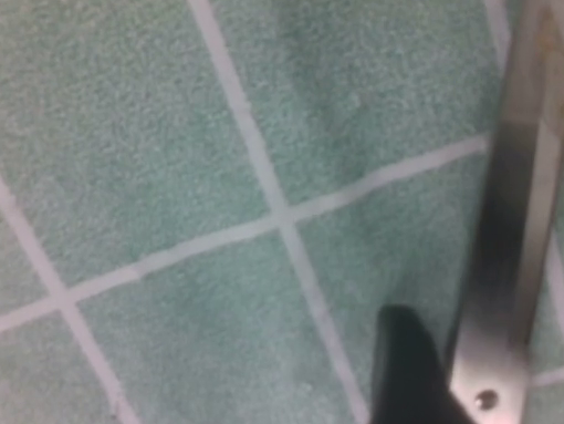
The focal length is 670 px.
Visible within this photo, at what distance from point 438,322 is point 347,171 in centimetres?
3.5

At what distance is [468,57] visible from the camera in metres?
0.113

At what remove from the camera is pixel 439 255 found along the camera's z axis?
0.123 meters

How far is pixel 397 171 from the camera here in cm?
11.8

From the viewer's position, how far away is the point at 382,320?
0.111 meters

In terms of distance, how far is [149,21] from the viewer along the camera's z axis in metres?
0.106

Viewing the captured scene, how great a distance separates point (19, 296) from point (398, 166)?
7.1 centimetres

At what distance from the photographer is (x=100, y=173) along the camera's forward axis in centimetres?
11.3

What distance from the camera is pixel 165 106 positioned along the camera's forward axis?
111 mm

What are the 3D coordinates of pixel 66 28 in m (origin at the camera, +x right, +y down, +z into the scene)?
(-0.034, -0.029, 0.106)

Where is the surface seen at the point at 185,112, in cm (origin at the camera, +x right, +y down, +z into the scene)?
(-1.6, -1.6, 11.1)

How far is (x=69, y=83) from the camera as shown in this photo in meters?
0.108

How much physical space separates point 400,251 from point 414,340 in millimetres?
25

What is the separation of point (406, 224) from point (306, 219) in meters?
0.018

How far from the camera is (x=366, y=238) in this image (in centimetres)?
12.1

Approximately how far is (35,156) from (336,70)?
5.2 centimetres

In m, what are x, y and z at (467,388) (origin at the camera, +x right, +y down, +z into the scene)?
(0.035, 0.033, 0.126)
